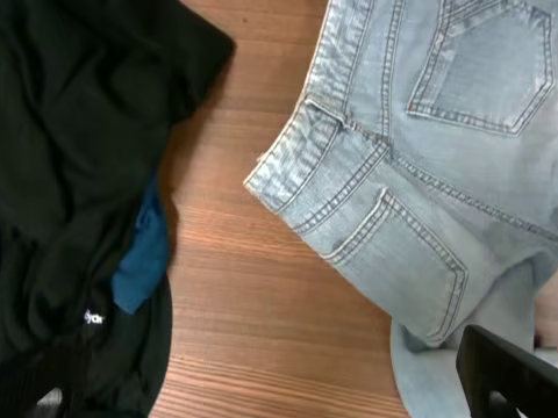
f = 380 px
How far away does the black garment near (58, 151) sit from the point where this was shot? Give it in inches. Estimated at 12.0in.
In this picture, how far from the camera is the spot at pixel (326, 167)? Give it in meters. Approximately 0.324m.
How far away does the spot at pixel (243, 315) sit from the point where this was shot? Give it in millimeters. The depth is 385mm.
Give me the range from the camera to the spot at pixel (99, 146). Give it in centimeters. Maybe 31.0cm.
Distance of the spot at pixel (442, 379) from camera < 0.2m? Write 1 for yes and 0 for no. 0
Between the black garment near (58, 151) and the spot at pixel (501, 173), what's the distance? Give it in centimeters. That's roughly 40.0cm.
